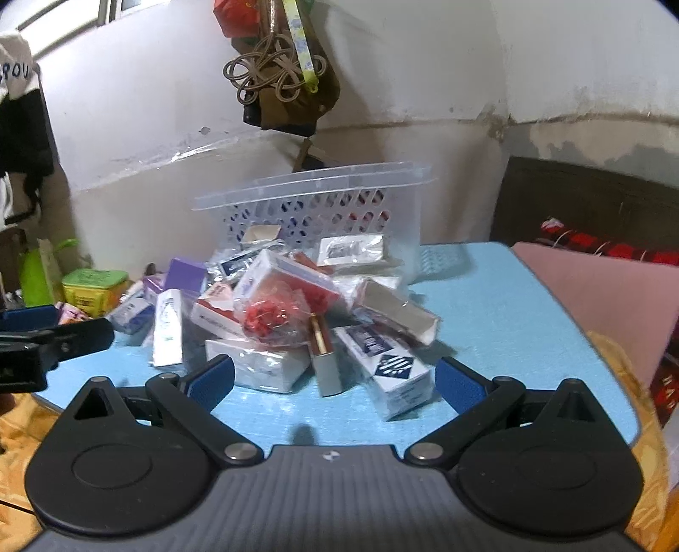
measured depth of the navy-patterned box seen at x=391, y=370 (cm):
18
depth at the green tub seen at x=93, y=287 (cm):
87
the white box seen at x=263, y=367/the pink board seen at x=594, y=297 closer to camera:
white box
the basket seen at x=314, y=204 z distance from camera (cm):
31
the table seen at x=488, y=306 distance to camera (cm):
28
